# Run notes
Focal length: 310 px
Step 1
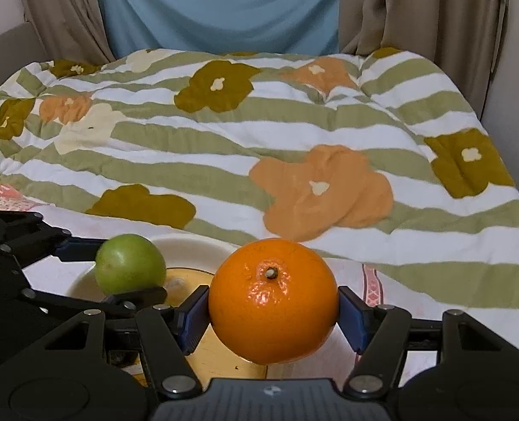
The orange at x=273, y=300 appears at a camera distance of 116 mm.
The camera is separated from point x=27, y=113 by 902 mm.
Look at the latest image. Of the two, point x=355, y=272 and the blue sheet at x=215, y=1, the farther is the blue sheet at x=215, y=1.
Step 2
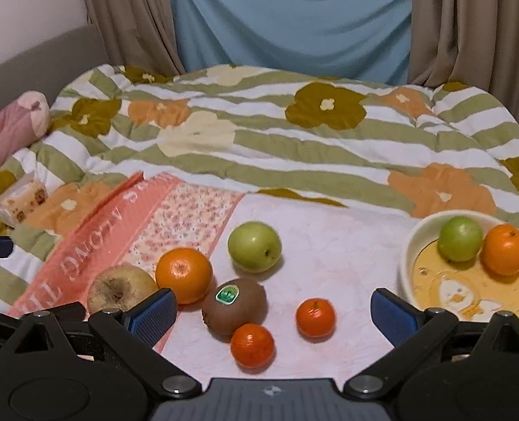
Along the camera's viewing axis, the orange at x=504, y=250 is 274 mm out.
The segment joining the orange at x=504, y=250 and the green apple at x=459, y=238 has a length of 59 mm.
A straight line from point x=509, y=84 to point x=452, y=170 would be 836 mm long.
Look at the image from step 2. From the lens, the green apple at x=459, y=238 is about 298 mm away.
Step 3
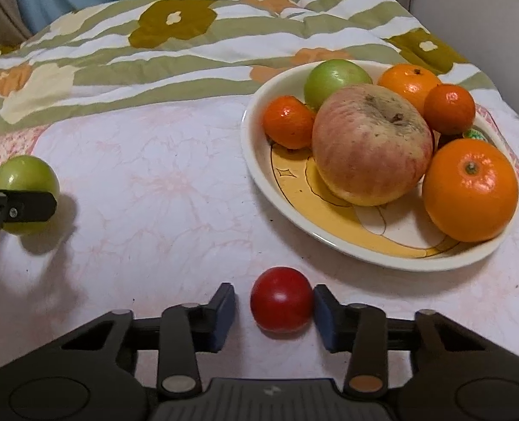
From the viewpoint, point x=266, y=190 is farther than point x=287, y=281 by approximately 23 mm.
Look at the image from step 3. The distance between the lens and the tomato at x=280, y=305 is 138 mm.
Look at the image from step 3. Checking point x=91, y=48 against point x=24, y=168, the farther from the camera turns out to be point x=91, y=48.
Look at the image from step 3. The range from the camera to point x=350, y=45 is 663 mm.
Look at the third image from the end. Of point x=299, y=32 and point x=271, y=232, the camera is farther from point x=299, y=32.
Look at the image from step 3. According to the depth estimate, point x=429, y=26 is 1022 mm from the camera.
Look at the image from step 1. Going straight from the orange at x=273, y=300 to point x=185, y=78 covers 983 mm.
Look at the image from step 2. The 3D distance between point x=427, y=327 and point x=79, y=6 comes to 1898 mm.
